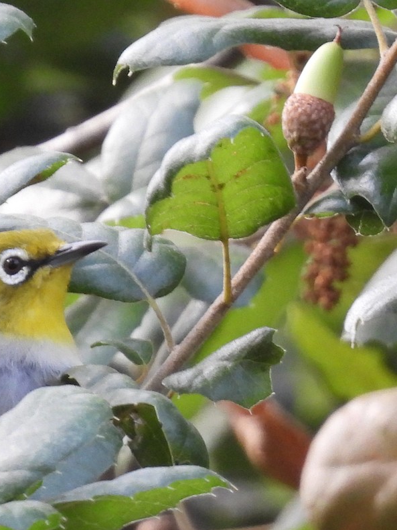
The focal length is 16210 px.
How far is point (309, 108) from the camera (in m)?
2.727
